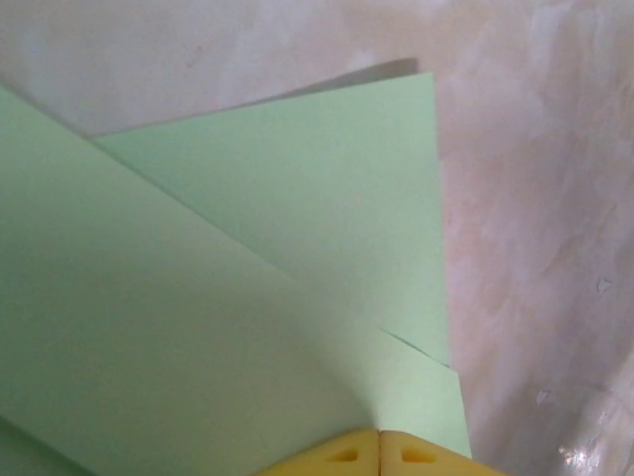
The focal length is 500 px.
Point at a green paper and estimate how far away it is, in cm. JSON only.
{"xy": [146, 346], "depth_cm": 5.9}
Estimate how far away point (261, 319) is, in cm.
7.1
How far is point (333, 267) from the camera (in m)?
0.080
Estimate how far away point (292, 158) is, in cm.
7.0
